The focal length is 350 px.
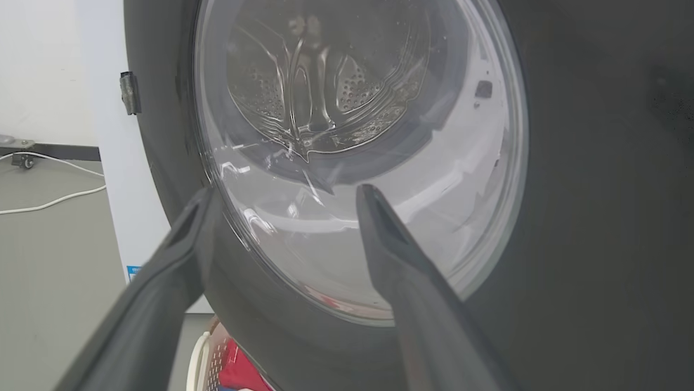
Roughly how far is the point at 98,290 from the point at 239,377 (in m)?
0.41

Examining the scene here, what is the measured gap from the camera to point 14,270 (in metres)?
0.63

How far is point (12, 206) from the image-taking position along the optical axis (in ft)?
2.54

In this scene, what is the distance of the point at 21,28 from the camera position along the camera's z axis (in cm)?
74.8

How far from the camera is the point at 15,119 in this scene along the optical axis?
0.87 metres

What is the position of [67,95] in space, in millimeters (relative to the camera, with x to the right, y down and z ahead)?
(-801, -285, 869)

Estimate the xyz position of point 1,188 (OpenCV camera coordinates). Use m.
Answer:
(-0.953, -0.014, 0.819)

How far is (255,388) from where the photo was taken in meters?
0.44

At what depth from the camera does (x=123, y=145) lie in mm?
409

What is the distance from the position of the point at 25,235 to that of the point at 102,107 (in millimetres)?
597

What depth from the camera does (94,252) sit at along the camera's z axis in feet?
2.35

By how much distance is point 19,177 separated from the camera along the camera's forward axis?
872 mm

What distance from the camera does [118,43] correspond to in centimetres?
34.1

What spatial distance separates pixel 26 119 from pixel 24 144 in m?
0.08

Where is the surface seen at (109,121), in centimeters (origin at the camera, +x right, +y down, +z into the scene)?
(-29.6, -9.2, 39.0)
